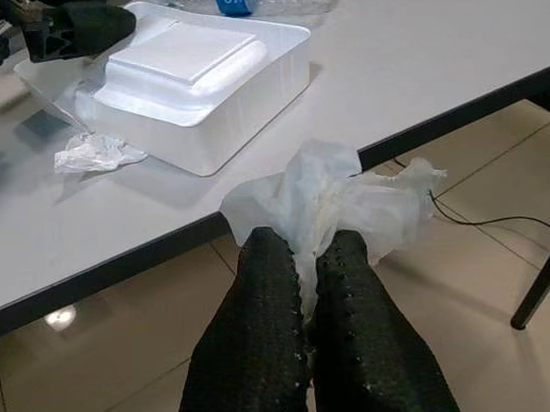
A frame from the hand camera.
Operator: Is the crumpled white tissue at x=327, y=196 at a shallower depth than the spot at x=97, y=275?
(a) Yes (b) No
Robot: a
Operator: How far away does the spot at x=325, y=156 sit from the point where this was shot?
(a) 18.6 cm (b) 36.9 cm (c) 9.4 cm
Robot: c
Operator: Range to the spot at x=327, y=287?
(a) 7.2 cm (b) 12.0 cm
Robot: a
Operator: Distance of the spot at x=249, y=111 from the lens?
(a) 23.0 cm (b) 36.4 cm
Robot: a
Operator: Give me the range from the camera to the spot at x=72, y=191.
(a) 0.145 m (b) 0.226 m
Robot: b
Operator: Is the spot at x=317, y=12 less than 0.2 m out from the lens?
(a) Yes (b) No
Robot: b
